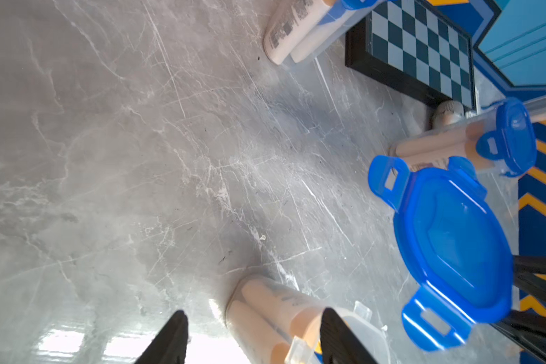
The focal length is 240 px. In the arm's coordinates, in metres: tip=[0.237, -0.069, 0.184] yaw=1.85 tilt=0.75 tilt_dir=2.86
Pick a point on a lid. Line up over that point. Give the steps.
Lid: at (451, 240)
Going straight down, the gripper lands at: (183, 263)
Gap right in the image ≈ 0.118 m
Gap up in the image ≈ 0.028 m
Image right, in the arm's axes = (cos(yaw), sin(yaw)) = (cos(1.85), sin(1.85)) = (-0.276, 0.961)
Image up, in the arm's axes = (-sin(yaw), cos(yaw)) = (-0.961, -0.276)
Move = gap right * image right + gap up * image up = 0.118 * (-0.276, 0.961) + 0.028 * (-0.961, -0.276) = (-0.059, 0.106) m
Goal = tip + move = (0.237, -0.069) + (-0.059, 0.106) = (0.178, 0.037) m
Length of the move = sqrt((-0.059)^2 + 0.106^2) = 0.121 m
Lined up to begin with (within 0.02 m)? 0.121 >= 0.02, so no
